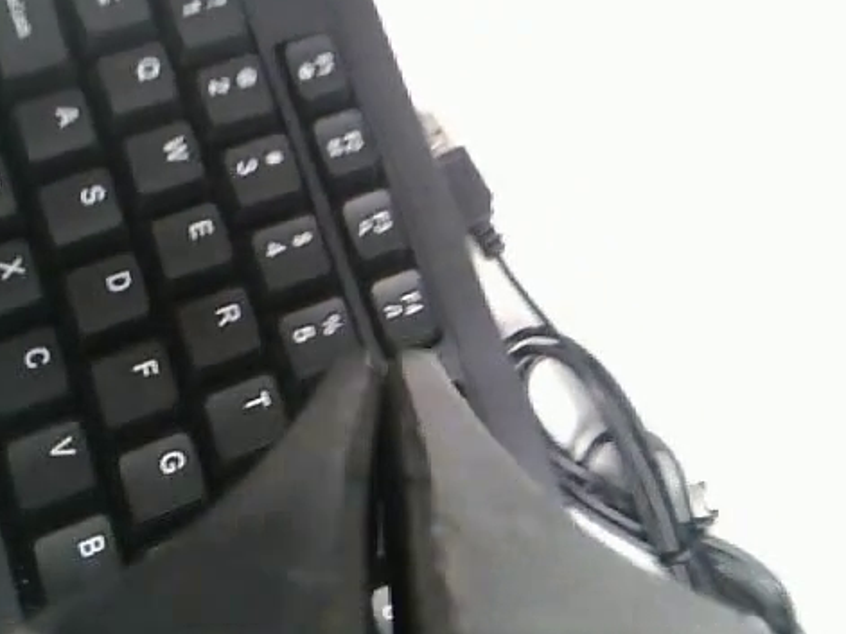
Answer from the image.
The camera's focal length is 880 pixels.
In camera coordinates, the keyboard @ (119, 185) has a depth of 19.0 centimeters.
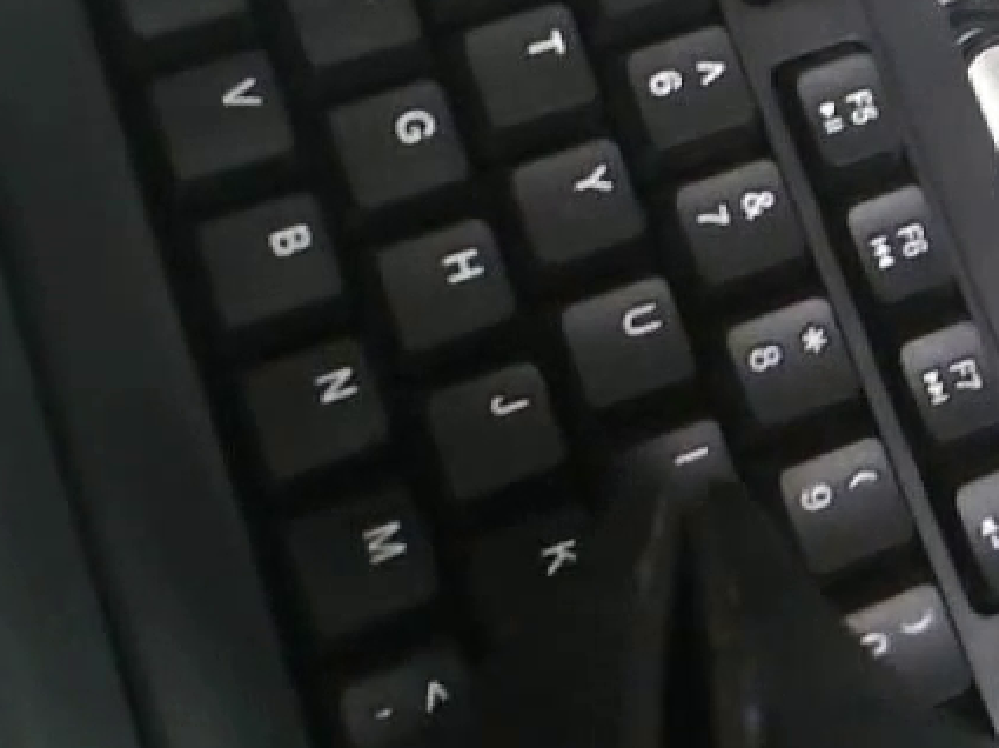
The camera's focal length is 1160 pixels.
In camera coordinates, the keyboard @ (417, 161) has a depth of 14.6 centimeters.
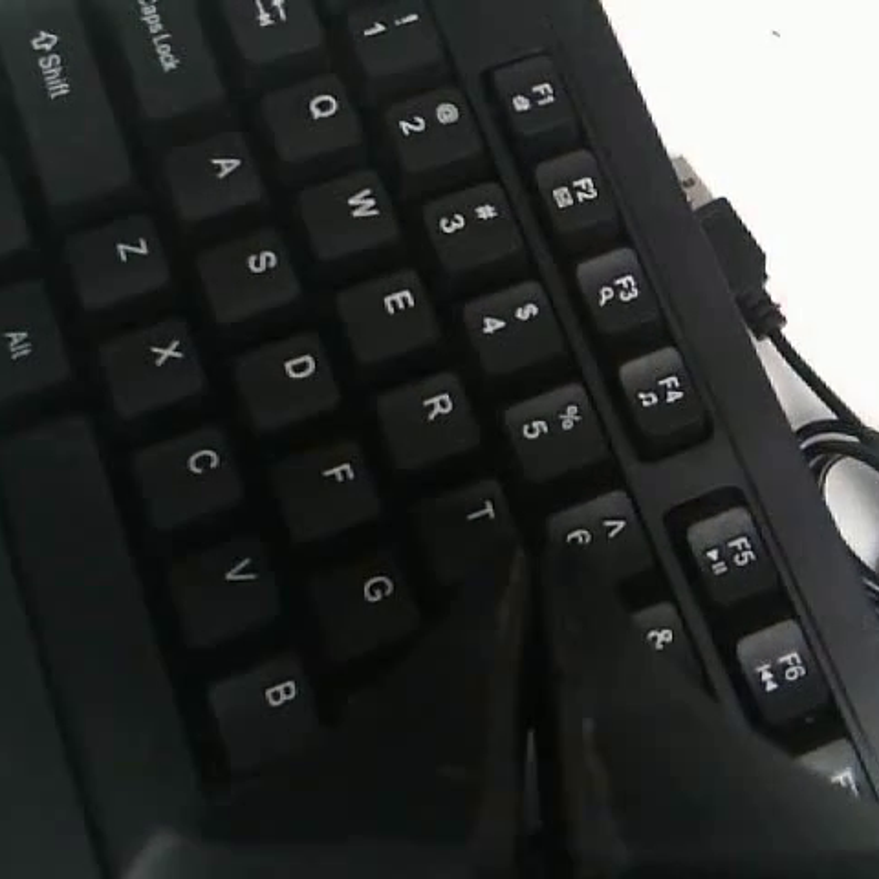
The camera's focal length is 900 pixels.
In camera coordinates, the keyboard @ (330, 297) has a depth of 15.2 centimeters.
